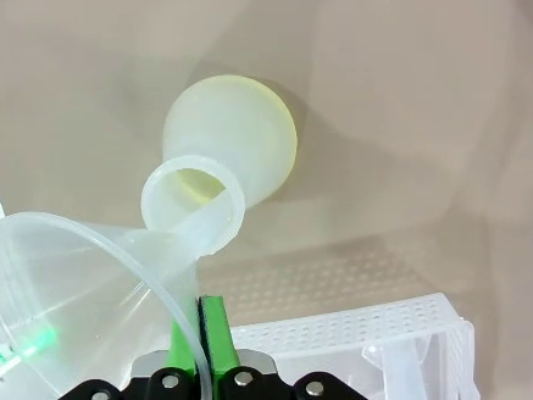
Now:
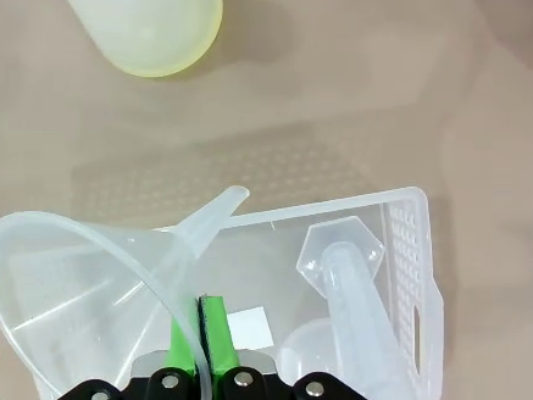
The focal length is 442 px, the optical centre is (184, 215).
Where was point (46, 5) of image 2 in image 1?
[112, 119]
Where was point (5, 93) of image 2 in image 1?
[84, 204]
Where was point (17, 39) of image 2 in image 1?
[87, 152]
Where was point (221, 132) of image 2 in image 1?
[298, 246]
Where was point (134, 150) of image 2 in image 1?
[219, 261]
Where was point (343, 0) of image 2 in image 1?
[409, 115]
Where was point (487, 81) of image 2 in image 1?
out of view
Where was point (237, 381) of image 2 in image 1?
on the gripper
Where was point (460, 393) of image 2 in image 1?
out of view
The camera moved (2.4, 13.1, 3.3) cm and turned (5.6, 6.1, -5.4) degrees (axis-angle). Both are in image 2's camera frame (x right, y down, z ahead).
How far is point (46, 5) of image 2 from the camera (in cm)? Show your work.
Match in image 1: (112, 119)
Lens distortion: too large to triangulate
Depth ~ 35.0 cm
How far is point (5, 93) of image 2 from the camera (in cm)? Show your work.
Match in image 1: (84, 204)
Lens distortion: too large to triangulate
Depth ~ 37.3 cm
